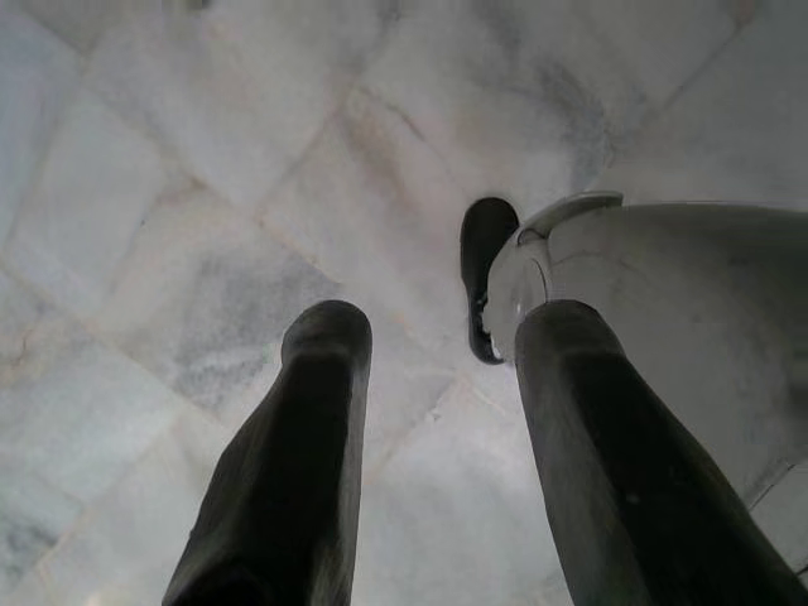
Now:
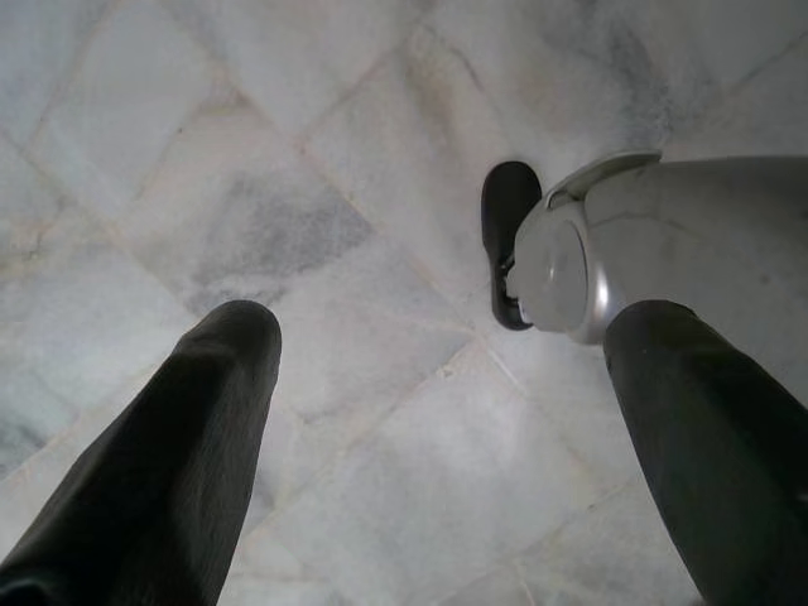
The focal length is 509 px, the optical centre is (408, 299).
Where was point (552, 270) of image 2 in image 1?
moved
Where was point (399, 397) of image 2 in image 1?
[393, 446]
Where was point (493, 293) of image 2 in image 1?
[470, 330]
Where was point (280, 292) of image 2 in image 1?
[262, 360]
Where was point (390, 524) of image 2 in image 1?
[405, 572]
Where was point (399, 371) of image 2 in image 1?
[389, 421]
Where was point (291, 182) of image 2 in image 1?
[255, 255]
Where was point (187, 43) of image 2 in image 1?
[137, 139]
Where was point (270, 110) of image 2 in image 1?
[225, 190]
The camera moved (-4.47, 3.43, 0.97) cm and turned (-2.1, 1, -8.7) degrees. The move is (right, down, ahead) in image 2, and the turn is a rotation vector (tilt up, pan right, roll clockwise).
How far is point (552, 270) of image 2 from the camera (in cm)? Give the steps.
In image 1: it moved, so can't triangulate
Depth by eye: about 28.9 cm
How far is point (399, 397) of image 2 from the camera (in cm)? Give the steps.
In image 1: (393, 446)
Lens distortion: small
Corrected for the turn = (393, 446) rotated by (2.1, -1, 8.7) degrees = (364, 422)
Disparity in x = 364 - 399 = -35 px
Pixels from centre = 364 - 408 = -44 px
Depth = (focal length * move right - pixels from centre * move ahead) / disparity = (509 * (-4.47) - (-44) * 0.97) / (-35) = (-2275.23 - (-42.68)) / (-35) = -2232.55 / (-35) = 63.8 cm
